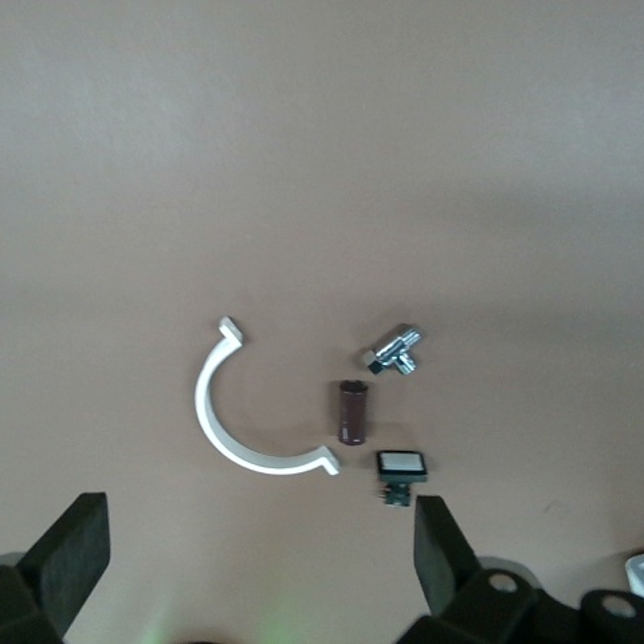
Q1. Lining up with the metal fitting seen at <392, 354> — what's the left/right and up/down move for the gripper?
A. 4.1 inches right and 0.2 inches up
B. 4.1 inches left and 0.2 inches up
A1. A

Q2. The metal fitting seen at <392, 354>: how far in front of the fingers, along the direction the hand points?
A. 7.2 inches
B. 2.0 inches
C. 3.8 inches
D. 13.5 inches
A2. D

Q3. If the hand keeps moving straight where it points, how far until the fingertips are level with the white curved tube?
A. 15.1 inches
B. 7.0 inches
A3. A

